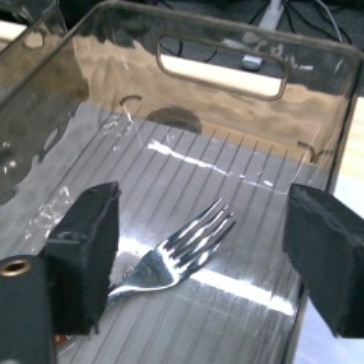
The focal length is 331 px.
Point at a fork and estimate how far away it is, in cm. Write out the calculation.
Position in the image: (175, 258)
Edges: (132, 291), (232, 216)
Apparent span = sqrt((232 - 132)**2 + (291 - 216)**2) = 125 px
Physical span ~ 7.3 cm
Depth = focal length * physical span / apparent span = 331 * 7.3 / 125 = 19.3 cm
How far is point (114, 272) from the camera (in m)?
0.18
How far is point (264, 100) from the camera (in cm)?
21.0
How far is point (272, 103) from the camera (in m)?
0.21
